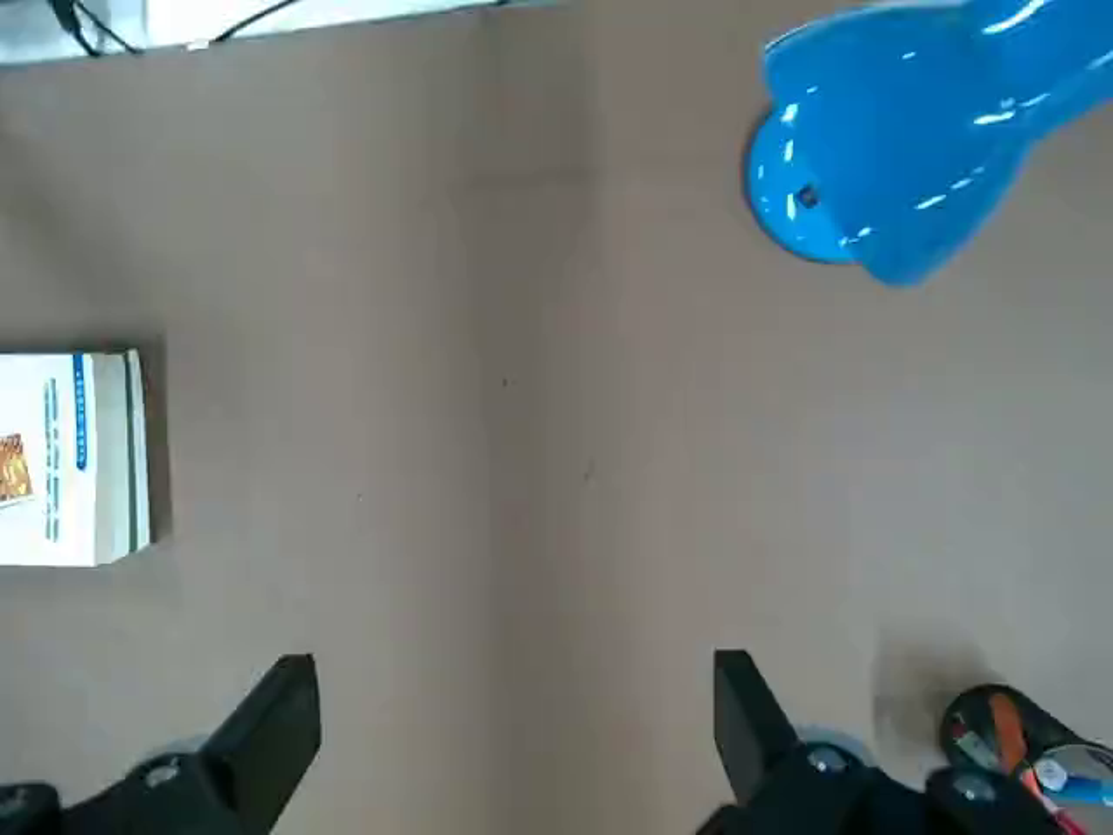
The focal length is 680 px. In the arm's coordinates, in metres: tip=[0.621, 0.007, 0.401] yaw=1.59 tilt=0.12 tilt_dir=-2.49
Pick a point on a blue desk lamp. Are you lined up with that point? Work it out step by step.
Blue desk lamp: at (905, 150)
Spot straight below the gripper: (584, 478)
Error right in the image ≈ 0.124 m
Error up in the image ≈ 0.147 m
Image right, in the arm's axes = (cos(yaw), sin(yaw)) = (cos(1.59), sin(1.59)) = (-0.019, 1.000)
Image up, in the arm's axes = (-sin(yaw), cos(yaw)) = (-1.000, -0.019)
Move = error right · image right + error up · image up = 0.124 · (-0.019, 1.000) + 0.147 · (-1.000, -0.019) = (-0.149, 0.121) m
Target = tip + move = (0.621, 0.007) + (-0.149, 0.121) = (0.472, 0.128) m
Distance to move = √((-0.149)² + 0.121²) = 0.192 m
Lined up (within 0.02 m)? 0.192 ≥ 0.02, so no
